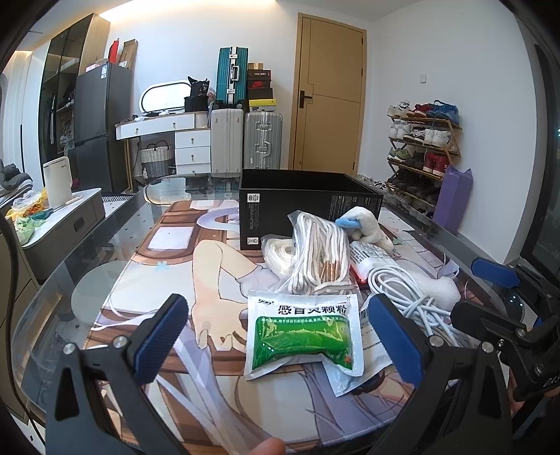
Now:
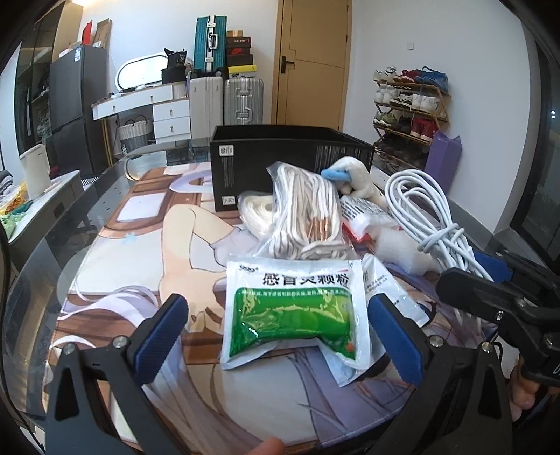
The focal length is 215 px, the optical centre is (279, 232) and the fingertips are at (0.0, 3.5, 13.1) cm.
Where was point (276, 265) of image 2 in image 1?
[288, 299]
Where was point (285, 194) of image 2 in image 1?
[302, 240]
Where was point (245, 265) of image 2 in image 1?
[263, 299]
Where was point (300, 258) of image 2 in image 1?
[311, 295]
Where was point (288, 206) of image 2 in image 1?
[305, 252]
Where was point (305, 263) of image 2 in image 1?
[312, 297]
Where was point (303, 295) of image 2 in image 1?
[310, 321]
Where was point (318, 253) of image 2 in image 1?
[327, 292]
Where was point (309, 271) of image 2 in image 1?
[315, 303]
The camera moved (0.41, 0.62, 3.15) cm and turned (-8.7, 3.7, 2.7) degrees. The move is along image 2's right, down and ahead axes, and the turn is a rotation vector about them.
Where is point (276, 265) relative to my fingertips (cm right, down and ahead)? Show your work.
In image 1: (288, 299)
Lens distortion: small
Corrected for the turn = (288, 299) rotated by (8.7, -3.7, -2.7) degrees = (276, 264)
Shift in y = 264 - 265 = -1 px, too small to triangulate
Estimated depth ≈ 12.9 cm
Right of the camera = (x - centre x) × depth / focal length = (276 - 279) × 12.9 / 215 = -0.2 cm
Down from the camera = (y - centre y) × depth / focal length = (265 - 232) × 12.9 / 215 = 2.0 cm
From the fingertips = (right, down, depth) - fingertips = (-0.2, 2.0, 12.9) - (0.0, 3.5, 13.1) = (-0.2, -1.5, -0.2) cm
Between the fingers? maybe
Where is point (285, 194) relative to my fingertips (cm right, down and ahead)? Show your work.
In image 1: (302, 240)
Lens distortion: too large to triangulate
Estimated depth ≈ 15.8 cm
Right of the camera = (x - centre x) × depth / focal length = (285 - 279) × 15.8 / 215 = 0.4 cm
Down from the camera = (y - centre y) × depth / focal length = (194 - 232) × 15.8 / 215 = -2.8 cm
From the fingertips = (right, down, depth) - fingertips = (0.4, -2.8, 15.8) - (0.0, 3.5, 13.1) = (0.4, -6.3, 2.7) cm
Between the fingers? no
